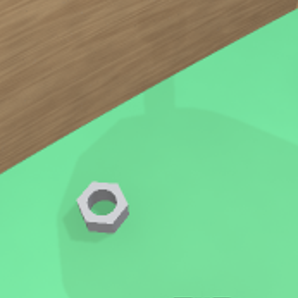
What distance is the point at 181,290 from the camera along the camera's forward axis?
25.0 centimetres

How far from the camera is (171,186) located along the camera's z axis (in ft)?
0.940

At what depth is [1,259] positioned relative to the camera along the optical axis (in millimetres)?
260

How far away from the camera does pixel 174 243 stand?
26.5 centimetres

